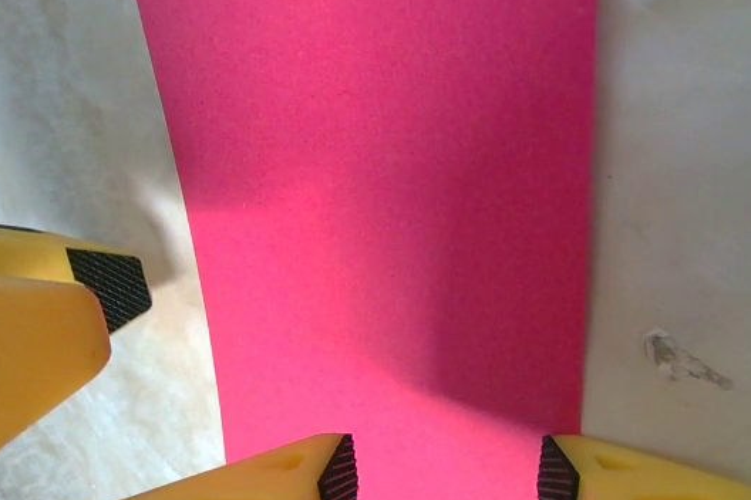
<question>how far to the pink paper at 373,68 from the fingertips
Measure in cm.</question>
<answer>about 6.5 cm</answer>
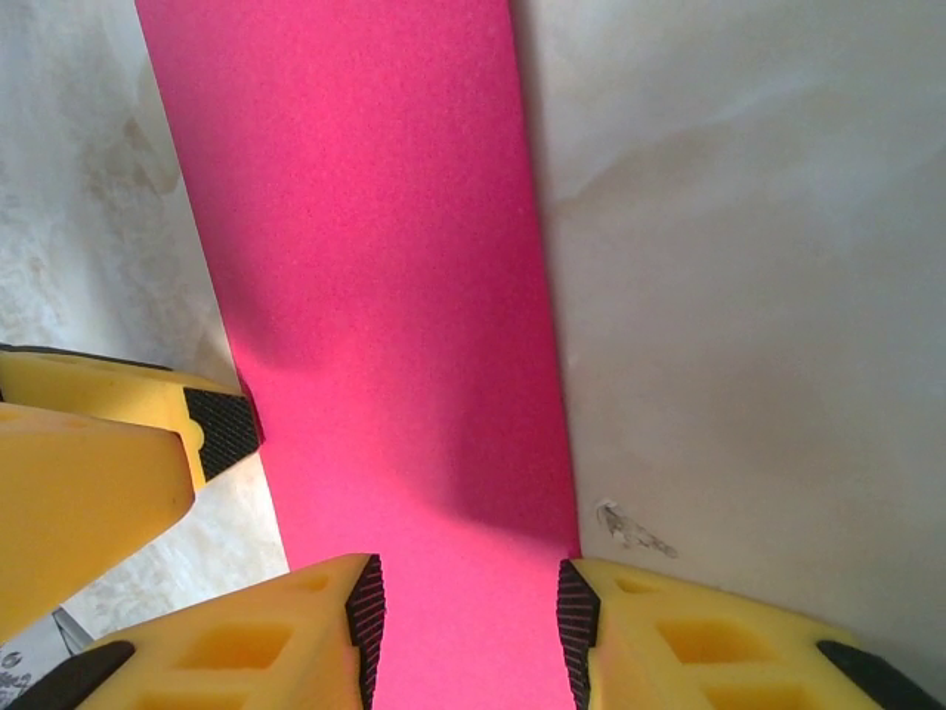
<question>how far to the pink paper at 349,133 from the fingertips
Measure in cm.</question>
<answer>about 7.5 cm</answer>
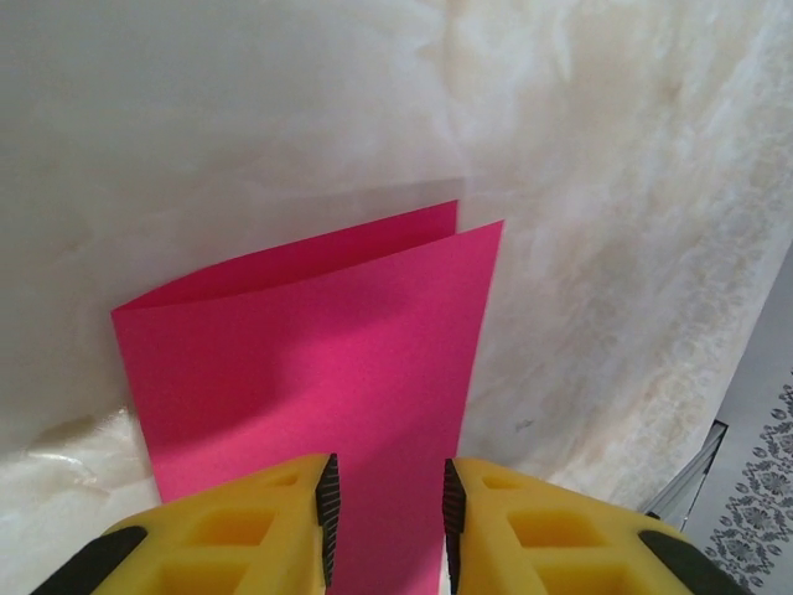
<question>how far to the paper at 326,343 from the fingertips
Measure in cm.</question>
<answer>about 4.0 cm</answer>
